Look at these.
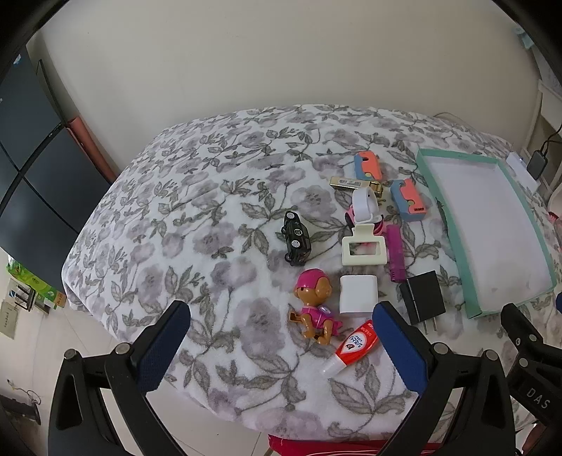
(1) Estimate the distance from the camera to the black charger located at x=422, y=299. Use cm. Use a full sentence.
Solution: Relative to the camera, the black charger located at x=422, y=299 sits at a depth of 18.7 cm.
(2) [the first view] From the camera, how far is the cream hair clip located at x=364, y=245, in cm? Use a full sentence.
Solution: Measured from the camera, the cream hair clip located at x=364, y=245 is 24.3 cm away.
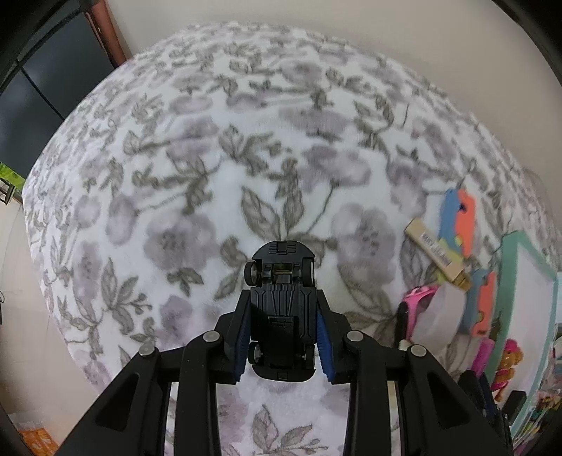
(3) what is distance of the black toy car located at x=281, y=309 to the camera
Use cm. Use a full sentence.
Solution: The estimated depth of the black toy car located at x=281, y=309 from the camera is 10.0 cm.
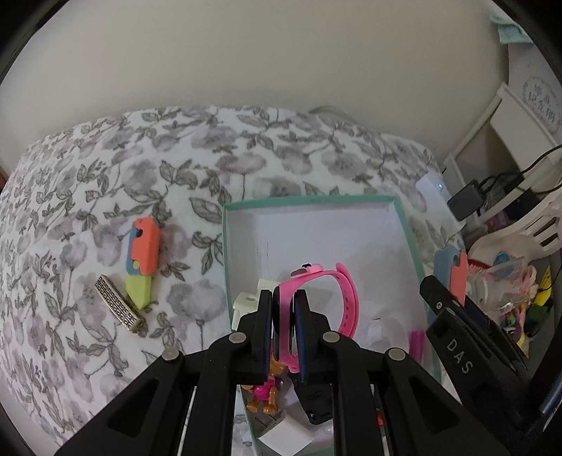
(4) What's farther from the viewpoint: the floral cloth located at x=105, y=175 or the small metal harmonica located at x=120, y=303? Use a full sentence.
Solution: Comparing the small metal harmonica located at x=120, y=303 and the floral cloth located at x=105, y=175, the more distant object is the floral cloth.
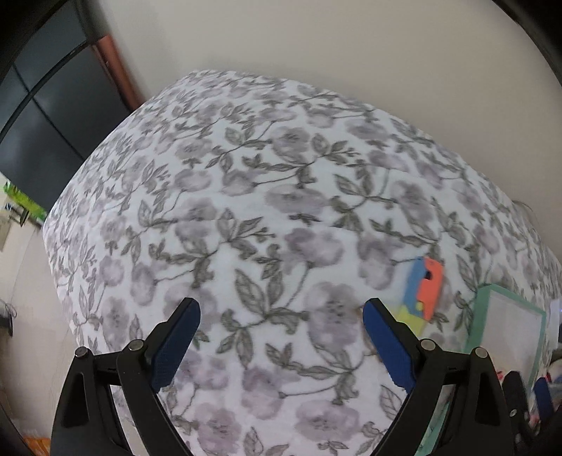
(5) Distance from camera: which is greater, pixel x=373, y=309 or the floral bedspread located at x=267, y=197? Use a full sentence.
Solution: Checking pixel x=373, y=309 against the floral bedspread located at x=267, y=197, the farther from the camera turns out to be the floral bedspread located at x=267, y=197.
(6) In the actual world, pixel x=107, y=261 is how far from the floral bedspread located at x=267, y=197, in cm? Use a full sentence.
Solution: The distance from pixel x=107, y=261 to the floral bedspread located at x=267, y=197 is 27.7 cm.
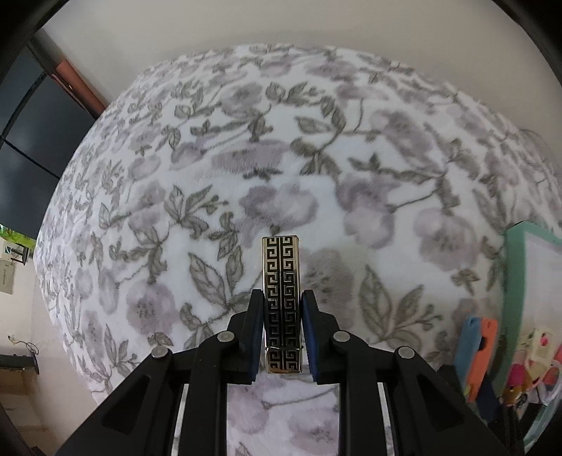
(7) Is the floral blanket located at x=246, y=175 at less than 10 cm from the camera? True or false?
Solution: false
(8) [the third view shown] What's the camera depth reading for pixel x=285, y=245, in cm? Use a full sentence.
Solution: Relative to the camera, pixel x=285, y=245 sits at a depth of 24.8 cm.
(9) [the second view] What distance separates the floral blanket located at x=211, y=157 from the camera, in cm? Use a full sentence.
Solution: Seen from the camera, the floral blanket located at x=211, y=157 lies at a depth of 19.9 cm.
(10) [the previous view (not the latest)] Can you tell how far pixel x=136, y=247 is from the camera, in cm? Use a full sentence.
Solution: Relative to the camera, pixel x=136, y=247 sits at a depth of 27.0 cm.
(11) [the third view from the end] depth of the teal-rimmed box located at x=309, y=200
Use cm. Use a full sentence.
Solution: The range from the camera to the teal-rimmed box located at x=309, y=200 is 25.3 cm.
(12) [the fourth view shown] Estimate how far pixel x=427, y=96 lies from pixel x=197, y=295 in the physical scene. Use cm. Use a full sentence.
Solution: The direct distance between pixel x=197, y=295 and pixel x=427, y=96 works out to 51.0 cm.
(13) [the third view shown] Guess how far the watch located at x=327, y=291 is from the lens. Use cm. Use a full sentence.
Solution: The watch located at x=327, y=291 is at a depth of 23.3 cm.
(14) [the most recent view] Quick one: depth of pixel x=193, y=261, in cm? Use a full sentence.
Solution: Measured from the camera, pixel x=193, y=261 is 18.8 cm away.
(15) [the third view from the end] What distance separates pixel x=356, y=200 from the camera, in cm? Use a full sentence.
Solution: The camera is separated from pixel x=356, y=200 by 26.4 cm.
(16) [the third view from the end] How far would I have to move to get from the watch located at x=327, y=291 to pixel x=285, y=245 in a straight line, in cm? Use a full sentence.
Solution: The actual distance between the watch located at x=327, y=291 and pixel x=285, y=245 is close to 7.1 cm.
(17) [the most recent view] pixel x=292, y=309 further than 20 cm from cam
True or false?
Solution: false
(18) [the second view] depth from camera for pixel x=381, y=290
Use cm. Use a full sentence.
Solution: Along the camera's viewing axis, pixel x=381, y=290 is 16.4 cm out.
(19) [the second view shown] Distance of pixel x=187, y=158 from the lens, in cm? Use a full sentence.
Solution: Judging by eye, pixel x=187, y=158 is 20.0 cm from the camera.
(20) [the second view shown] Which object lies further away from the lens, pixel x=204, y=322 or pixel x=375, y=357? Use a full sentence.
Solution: Of pixel x=204, y=322 and pixel x=375, y=357, the more distant from the viewpoint is pixel x=204, y=322.
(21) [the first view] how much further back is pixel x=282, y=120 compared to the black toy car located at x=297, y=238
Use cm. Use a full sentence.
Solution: Pixel x=282, y=120 is more remote from the camera than the black toy car located at x=297, y=238 by 23.8 cm.
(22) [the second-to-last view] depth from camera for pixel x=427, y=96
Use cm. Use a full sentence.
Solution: In camera coordinates, pixel x=427, y=96 has a depth of 26.7 cm.
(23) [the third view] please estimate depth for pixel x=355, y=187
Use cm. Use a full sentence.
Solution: From the lens, pixel x=355, y=187 is about 30.1 cm away.
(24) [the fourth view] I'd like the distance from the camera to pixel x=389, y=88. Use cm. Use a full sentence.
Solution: From where the picture was taken, pixel x=389, y=88 is about 31.0 cm away.
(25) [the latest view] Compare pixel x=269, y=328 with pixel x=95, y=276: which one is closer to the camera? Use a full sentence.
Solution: Between pixel x=269, y=328 and pixel x=95, y=276, the one that comes first in depth is pixel x=269, y=328.
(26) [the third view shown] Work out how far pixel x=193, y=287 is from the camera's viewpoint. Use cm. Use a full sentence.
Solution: Judging by eye, pixel x=193, y=287 is 22.0 cm from the camera.
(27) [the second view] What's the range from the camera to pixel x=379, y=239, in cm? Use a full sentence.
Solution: Measured from the camera, pixel x=379, y=239 is 17.6 cm away.
